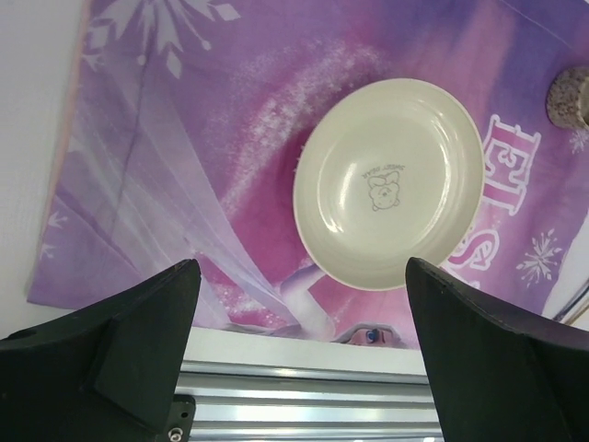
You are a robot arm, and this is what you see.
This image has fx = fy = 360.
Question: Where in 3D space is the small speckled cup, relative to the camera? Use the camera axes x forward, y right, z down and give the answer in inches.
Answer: (14.5, 10.9, -4.8)

